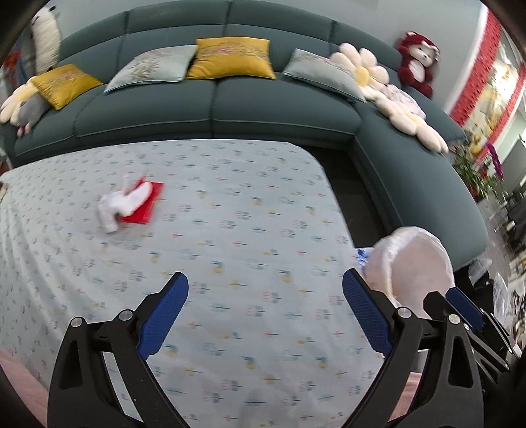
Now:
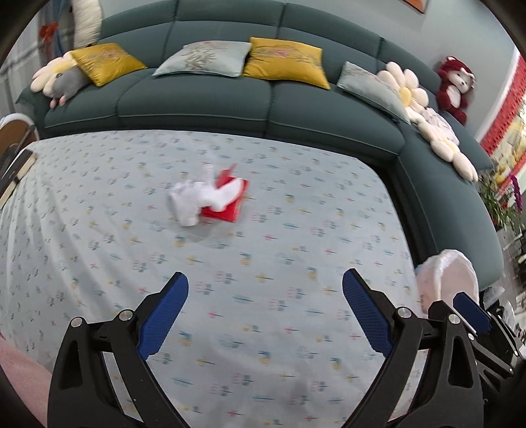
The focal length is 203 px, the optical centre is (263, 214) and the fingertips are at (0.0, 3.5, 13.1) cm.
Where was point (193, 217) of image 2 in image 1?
[110, 224]
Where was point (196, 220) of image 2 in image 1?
[115, 226]
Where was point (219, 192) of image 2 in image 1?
[127, 198]
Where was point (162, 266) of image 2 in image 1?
[92, 269]
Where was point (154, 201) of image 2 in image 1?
[88, 213]
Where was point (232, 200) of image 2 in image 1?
[140, 204]
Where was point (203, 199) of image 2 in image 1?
[112, 207]
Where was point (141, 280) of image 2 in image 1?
[78, 282]
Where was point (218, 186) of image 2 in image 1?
[127, 193]
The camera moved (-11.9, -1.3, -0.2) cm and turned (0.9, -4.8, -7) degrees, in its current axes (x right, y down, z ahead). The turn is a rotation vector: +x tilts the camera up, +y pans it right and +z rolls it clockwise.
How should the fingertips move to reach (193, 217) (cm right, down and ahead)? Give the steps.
Same point in image 1: (110, 224)
Lens distortion: too large to triangulate
Depth: about 26.4 cm
Right of the camera: about -9.5 cm
Down from the camera: about 0.4 cm
From the fingertips = (right, down, depth) - fingertips = (-9.5, 0.4, 26.4) - (0.0, 3.5, 13.1) = (-9.5, -3.1, 13.3) cm
Would the fingertips close on that exact spot? no
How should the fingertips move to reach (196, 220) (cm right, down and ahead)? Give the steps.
Same point in image 1: (115, 226)
Lens distortion: too large to triangulate
Depth: about 27.0 cm
Right of the camera: about -9.4 cm
Down from the camera: about 0.9 cm
From the fingertips = (right, down, depth) - fingertips = (-9.4, 0.9, 27.0) - (0.0, 3.5, 13.1) = (-9.4, -2.6, 13.9) cm
Would the fingertips close on that exact spot? no
